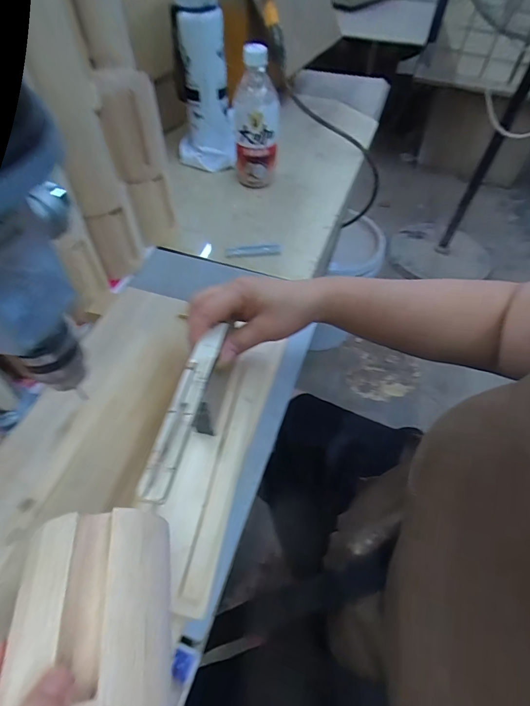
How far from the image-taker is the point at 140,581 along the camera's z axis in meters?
0.201

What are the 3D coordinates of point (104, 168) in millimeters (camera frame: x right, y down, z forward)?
(-178, -205, 417)

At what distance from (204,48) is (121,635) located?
726 millimetres

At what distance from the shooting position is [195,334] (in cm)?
30.3

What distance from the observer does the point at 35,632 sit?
0.574ft

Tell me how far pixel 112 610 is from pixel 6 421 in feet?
0.800

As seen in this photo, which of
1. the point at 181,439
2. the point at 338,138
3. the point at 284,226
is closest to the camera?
the point at 181,439

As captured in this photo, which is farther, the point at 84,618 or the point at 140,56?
the point at 140,56

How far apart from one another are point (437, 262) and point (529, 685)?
1.607 metres

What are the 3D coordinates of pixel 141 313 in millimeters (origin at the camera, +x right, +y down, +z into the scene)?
(-140, -44, 426)

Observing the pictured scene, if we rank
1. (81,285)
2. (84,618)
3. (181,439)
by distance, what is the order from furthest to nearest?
1. (81,285)
2. (181,439)
3. (84,618)

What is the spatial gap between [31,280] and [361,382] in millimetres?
1157

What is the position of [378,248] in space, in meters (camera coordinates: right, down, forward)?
(0.312, -0.288, 1.030)

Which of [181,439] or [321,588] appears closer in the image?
[181,439]

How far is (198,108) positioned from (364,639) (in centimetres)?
75.3

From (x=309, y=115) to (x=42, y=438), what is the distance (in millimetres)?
668

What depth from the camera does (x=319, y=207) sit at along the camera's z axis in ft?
1.968

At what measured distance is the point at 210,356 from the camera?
11.54 inches

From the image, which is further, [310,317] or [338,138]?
[338,138]

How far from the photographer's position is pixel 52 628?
0.570 feet

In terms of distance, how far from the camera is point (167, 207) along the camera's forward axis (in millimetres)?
527

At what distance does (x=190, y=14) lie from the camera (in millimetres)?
556

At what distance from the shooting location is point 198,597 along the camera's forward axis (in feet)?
0.865
